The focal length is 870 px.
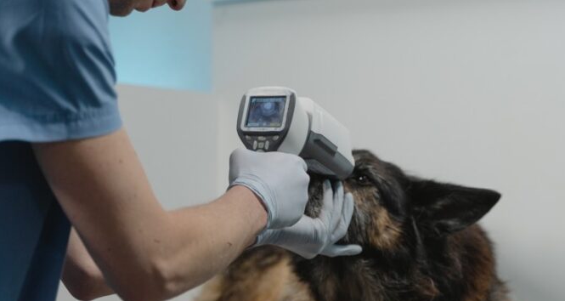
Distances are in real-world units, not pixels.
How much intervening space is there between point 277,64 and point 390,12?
0.44 meters

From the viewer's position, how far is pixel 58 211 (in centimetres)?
110

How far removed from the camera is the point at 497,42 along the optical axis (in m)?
2.56

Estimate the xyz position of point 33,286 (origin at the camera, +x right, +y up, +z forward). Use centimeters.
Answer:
(-32, -17, 111)

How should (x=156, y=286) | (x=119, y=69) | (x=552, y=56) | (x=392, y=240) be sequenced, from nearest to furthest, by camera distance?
(x=156, y=286) → (x=392, y=240) → (x=552, y=56) → (x=119, y=69)

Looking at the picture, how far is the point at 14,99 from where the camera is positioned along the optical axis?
899 millimetres

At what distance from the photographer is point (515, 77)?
253 centimetres

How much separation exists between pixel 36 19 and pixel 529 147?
189 centimetres

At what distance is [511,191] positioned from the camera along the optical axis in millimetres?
2521

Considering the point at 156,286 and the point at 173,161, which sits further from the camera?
the point at 173,161

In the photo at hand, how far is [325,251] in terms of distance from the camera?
1.61 m

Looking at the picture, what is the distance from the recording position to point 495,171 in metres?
2.55

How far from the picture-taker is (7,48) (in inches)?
34.9

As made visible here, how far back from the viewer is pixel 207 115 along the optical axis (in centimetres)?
298

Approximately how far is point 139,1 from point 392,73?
5.26 ft

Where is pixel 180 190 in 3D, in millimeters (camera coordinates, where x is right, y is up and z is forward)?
(-335, -133, 2858)

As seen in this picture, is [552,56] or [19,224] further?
[552,56]

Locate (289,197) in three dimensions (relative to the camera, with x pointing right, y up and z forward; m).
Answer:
(0.01, -0.07, 1.23)

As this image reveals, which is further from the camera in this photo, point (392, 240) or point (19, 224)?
point (392, 240)

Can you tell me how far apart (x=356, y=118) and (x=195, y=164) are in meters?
0.57

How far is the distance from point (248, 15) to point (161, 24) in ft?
1.42

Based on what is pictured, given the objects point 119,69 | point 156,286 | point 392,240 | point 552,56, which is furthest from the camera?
point 119,69

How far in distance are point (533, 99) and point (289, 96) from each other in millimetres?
1300
